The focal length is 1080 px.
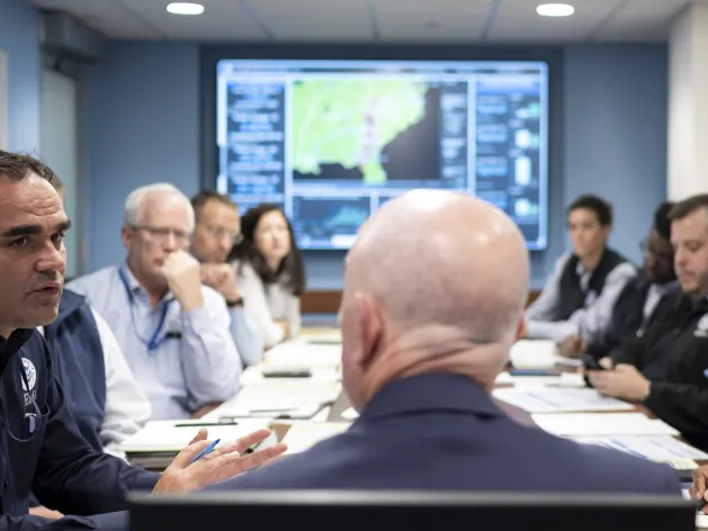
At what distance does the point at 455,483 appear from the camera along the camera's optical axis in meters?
1.01

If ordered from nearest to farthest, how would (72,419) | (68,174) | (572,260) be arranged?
(72,419) < (572,260) < (68,174)

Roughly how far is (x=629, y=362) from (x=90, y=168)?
498 centimetres

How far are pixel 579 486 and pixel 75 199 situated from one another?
7.39 meters

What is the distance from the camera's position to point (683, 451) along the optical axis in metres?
2.49

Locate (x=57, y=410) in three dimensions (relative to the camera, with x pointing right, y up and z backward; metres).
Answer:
(-0.59, -0.29, -2.23)

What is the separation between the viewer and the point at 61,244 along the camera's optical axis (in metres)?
2.17

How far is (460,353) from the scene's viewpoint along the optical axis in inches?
44.5

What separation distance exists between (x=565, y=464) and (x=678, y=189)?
20.8ft

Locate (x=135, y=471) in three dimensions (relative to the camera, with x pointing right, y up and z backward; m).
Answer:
(-0.44, -0.41, -2.21)

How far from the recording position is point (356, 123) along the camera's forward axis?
26.2 ft

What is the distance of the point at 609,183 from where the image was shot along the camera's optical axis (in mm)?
8022

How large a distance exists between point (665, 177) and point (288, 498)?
7741mm

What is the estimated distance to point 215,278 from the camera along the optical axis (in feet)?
15.1

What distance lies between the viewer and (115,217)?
8216 millimetres

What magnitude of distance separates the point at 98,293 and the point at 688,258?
204 cm

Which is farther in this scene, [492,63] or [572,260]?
[492,63]

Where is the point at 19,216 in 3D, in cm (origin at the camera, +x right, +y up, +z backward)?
(-59, 9, -196)

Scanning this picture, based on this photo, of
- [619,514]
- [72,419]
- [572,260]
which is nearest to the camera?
[619,514]

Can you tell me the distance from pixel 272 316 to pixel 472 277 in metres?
4.78

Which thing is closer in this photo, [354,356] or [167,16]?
[354,356]

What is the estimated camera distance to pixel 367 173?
7982 mm

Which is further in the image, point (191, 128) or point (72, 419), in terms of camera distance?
point (191, 128)
